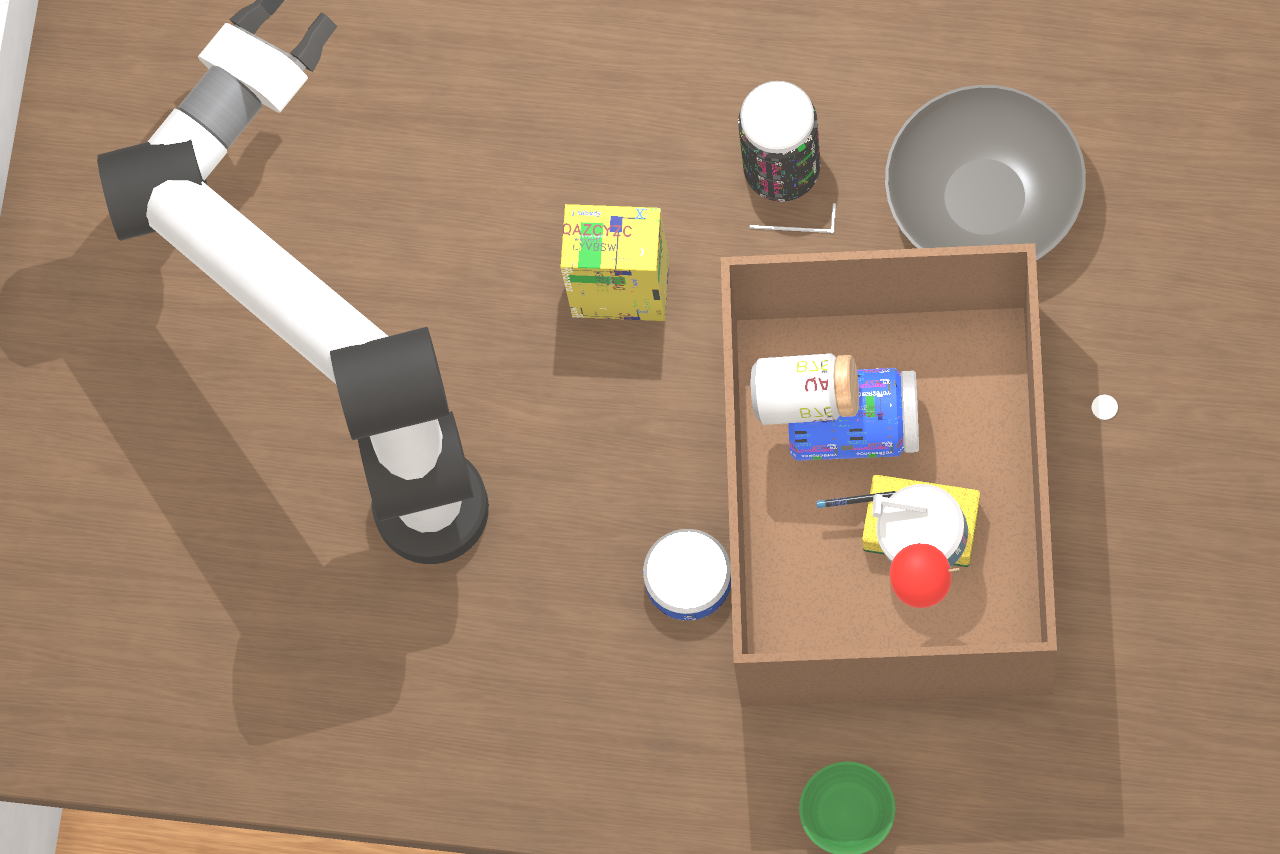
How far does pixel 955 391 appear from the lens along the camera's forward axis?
4.55 meters

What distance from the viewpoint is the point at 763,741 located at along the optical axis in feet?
14.62

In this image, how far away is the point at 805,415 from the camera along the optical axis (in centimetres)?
441.2

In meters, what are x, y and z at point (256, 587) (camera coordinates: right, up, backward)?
(-0.375, -0.157, -4.534)

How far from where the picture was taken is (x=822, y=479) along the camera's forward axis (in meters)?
4.53

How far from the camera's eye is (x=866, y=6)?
4.67m

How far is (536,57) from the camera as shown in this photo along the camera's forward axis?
4.68 meters

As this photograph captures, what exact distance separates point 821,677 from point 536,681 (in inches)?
11.72

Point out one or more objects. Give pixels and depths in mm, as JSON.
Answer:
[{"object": "jar", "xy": [779, 141], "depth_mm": 4481}, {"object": "bowl", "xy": [985, 171], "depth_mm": 4611}]

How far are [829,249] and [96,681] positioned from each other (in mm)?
839

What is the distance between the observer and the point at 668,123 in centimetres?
465.1

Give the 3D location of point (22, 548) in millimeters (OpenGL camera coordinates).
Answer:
(-608, -120, -4561)

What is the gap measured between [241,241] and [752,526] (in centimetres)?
57.6

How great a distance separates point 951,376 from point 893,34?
0.37 metres

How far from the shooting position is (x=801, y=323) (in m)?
4.58
